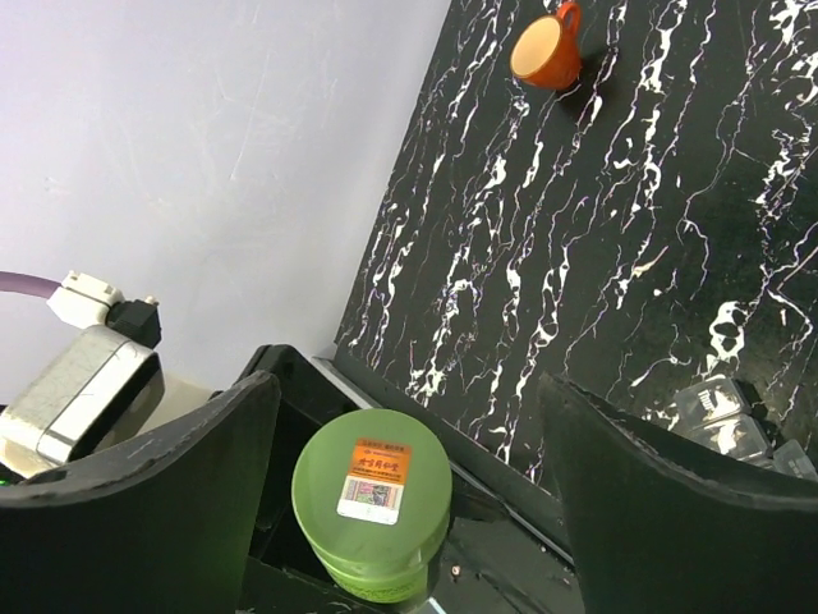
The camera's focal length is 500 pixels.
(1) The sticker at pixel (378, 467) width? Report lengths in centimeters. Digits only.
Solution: 1.8
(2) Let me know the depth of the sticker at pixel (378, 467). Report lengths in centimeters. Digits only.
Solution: 15.5
